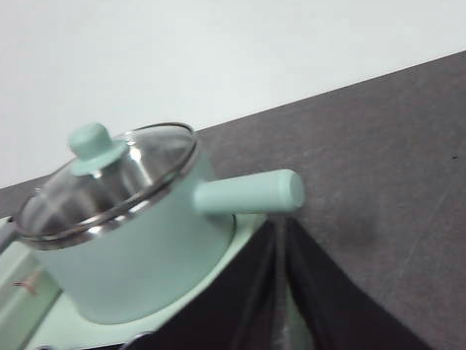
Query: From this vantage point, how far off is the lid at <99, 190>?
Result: 33.3 centimeters.
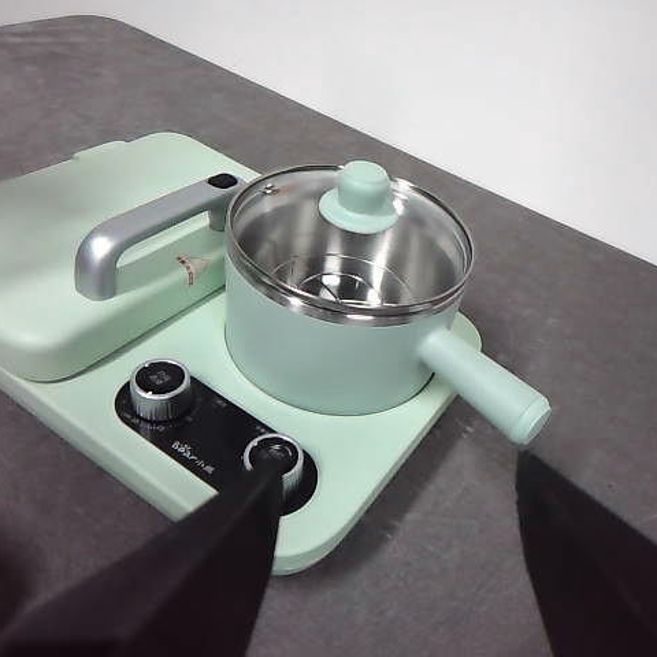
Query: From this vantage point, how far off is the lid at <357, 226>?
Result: 36.3 centimeters.
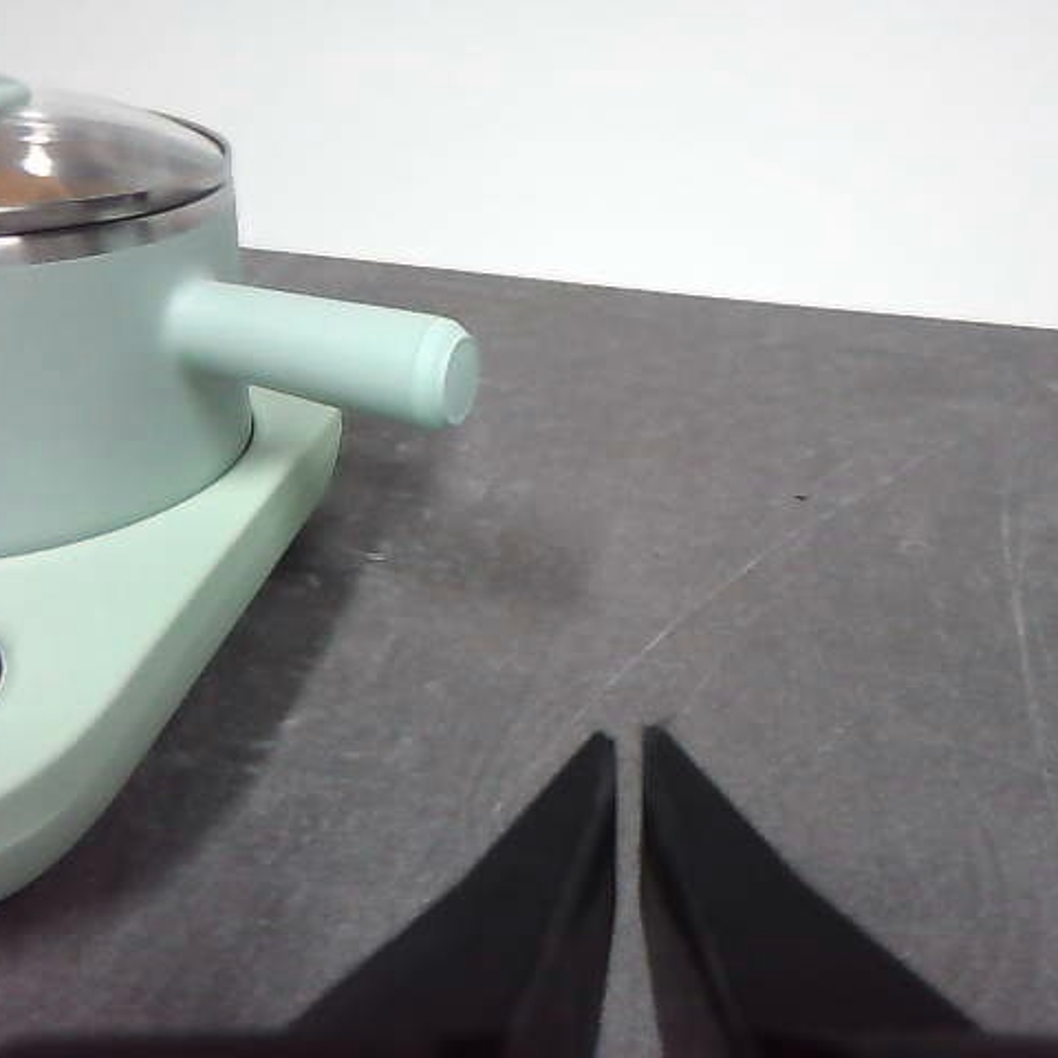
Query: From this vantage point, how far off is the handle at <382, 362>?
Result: 26.4 centimeters.
